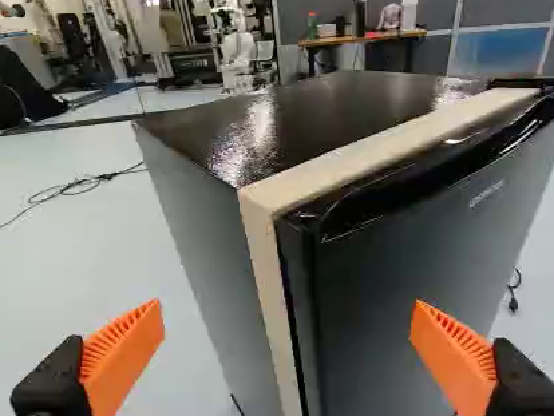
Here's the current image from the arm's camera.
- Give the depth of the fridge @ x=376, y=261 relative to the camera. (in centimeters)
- 25.6 cm
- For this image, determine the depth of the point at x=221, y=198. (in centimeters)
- 29.8 cm
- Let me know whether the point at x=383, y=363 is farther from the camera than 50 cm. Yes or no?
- No
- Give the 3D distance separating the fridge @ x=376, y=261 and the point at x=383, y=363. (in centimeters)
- 16.5 cm
